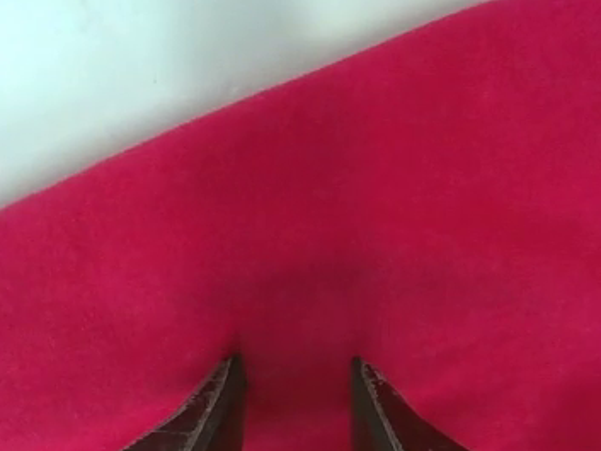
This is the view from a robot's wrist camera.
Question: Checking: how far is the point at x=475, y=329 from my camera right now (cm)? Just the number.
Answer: 14.3

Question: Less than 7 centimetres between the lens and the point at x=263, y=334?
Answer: no

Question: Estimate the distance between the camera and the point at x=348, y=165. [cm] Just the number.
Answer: 13.8

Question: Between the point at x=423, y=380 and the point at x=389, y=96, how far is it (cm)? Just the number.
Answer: 6.1

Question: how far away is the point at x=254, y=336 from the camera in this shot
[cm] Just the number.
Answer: 14.4

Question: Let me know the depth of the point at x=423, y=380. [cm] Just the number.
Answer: 14.5

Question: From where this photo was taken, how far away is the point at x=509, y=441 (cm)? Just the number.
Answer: 14.7

